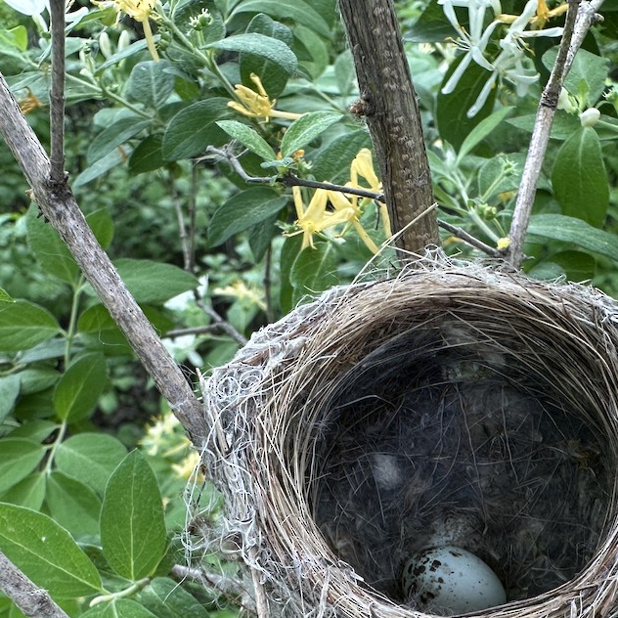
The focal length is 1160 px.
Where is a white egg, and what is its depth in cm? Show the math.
Pixel: (451, 581)
Edge pixels: (401, 575), (506, 592)
Apparent size = √((506 − 401)² + (592 − 575)²) = 106 px
Actual size ≈ 1.8 cm
Distance from the camera = focal length × actual size / apparent size = 1160 × 1.8 / 106 = 19.7 cm
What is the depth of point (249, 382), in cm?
16.2
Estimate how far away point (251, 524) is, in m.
0.15
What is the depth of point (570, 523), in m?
0.20
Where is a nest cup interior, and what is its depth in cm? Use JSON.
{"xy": [466, 449], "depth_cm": 21.5}
